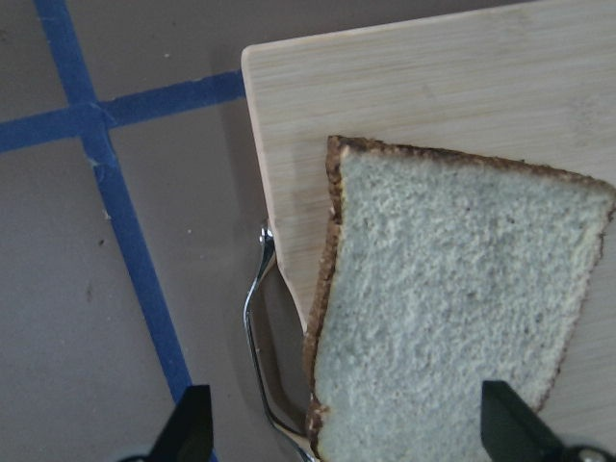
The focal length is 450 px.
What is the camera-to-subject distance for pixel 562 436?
209 mm

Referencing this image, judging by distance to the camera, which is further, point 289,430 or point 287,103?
point 289,430

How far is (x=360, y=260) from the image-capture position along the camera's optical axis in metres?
0.157

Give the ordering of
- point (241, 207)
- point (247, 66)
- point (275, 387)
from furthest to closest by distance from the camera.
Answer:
1. point (275, 387)
2. point (241, 207)
3. point (247, 66)

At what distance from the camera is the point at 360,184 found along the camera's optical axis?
151mm

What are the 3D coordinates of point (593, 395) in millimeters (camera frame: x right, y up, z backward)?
(130, -75, -204)

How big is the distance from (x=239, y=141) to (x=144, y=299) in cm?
7.6

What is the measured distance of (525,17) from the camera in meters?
0.161

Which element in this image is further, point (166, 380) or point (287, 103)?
point (166, 380)

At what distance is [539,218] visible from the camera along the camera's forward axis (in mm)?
160

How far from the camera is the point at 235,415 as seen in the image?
7.97 inches

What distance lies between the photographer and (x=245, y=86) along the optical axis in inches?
6.26

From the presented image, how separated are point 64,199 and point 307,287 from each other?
9.9 cm

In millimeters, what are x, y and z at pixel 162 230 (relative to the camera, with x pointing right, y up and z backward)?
(-59, 0, -178)

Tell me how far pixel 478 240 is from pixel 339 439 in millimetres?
92

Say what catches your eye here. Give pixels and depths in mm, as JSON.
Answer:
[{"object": "wooden board", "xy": [433, 96], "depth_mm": 163}, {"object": "bread", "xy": [452, 308], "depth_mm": 164}, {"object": "thin metal handle", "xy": [248, 317], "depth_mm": 191}]

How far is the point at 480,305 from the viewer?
165 millimetres
